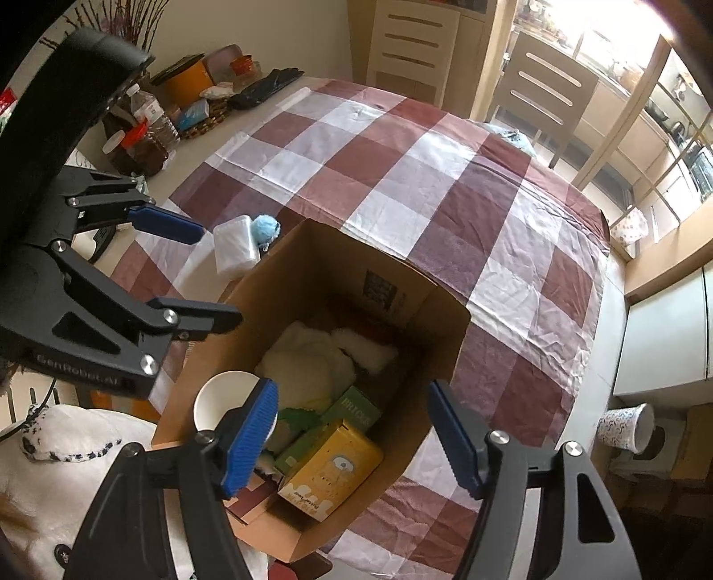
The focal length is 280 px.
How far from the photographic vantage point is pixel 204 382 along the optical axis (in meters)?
0.193

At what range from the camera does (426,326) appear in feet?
0.749

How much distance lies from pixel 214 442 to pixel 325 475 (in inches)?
5.28

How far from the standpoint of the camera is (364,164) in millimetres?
403

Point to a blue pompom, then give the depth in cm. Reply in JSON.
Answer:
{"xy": [265, 228], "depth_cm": 34.9}

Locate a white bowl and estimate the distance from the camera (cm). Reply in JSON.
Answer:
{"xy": [220, 398], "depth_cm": 19.9}

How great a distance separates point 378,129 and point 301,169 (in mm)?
170

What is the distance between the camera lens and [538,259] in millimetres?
338

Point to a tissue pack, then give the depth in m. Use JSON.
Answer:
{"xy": [235, 251], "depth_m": 0.341}

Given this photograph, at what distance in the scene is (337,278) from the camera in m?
0.255

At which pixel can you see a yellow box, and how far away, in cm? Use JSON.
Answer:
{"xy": [332, 466], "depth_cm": 17.8}

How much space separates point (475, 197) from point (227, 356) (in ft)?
1.317

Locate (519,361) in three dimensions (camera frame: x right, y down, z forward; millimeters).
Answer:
(217, 68, 301)

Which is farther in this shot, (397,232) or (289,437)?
(397,232)

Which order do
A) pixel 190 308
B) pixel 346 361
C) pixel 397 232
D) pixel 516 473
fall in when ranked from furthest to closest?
1. pixel 397 232
2. pixel 346 361
3. pixel 190 308
4. pixel 516 473

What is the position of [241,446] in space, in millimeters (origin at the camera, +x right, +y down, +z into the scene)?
(-35, 44, 75)

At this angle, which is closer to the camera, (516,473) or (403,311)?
(516,473)

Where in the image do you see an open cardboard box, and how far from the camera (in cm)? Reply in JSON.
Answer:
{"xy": [449, 303], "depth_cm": 17.7}

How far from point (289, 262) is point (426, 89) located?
3.725ft

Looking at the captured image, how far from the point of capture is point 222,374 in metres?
0.198

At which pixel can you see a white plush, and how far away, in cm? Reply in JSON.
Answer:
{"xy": [309, 356], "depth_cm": 26.7}

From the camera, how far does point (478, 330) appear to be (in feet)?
1.039

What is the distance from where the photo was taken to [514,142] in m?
0.785
